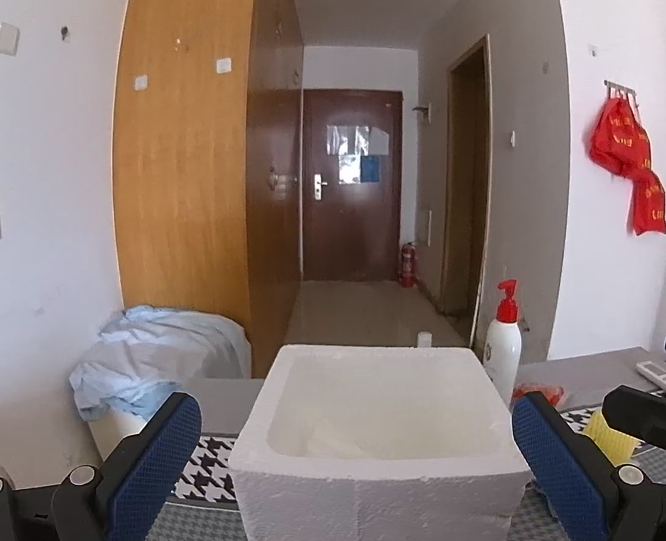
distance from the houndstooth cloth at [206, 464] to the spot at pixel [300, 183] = 3.63m
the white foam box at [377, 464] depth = 0.19m
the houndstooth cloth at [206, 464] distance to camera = 0.39m
